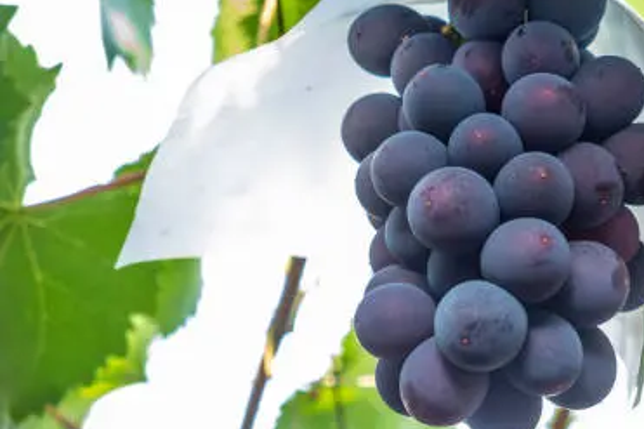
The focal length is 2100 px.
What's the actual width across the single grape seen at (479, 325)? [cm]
2.5
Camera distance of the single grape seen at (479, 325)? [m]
0.556
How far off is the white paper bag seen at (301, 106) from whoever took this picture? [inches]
26.4
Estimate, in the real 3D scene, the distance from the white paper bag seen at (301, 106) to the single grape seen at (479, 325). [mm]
142
